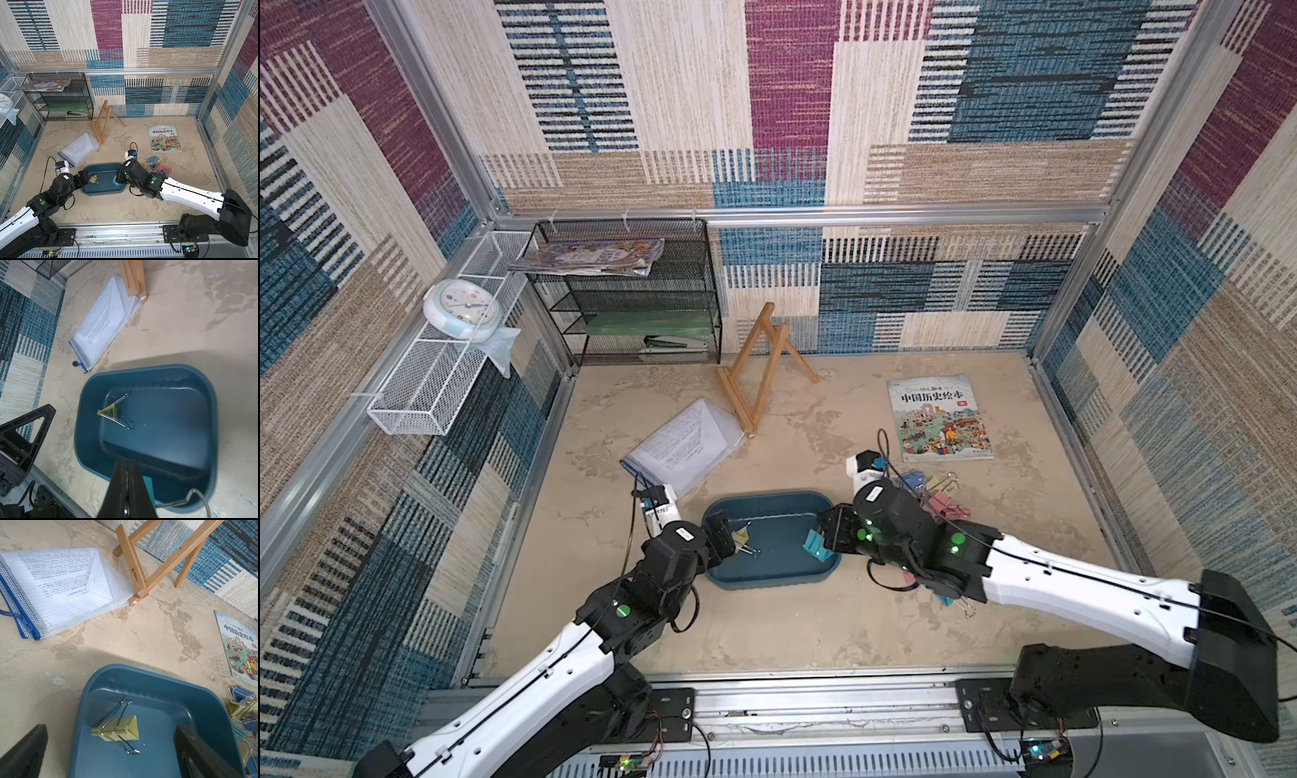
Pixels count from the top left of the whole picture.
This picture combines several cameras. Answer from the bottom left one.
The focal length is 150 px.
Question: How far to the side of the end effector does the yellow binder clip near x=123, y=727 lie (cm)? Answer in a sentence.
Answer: To line the gripper up with the yellow binder clip near x=123, y=727, it needs to move 1.2 centimetres right.

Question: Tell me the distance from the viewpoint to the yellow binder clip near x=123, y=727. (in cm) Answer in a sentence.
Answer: Relative to the camera, the yellow binder clip near x=123, y=727 sits at a depth of 16.9 centimetres.

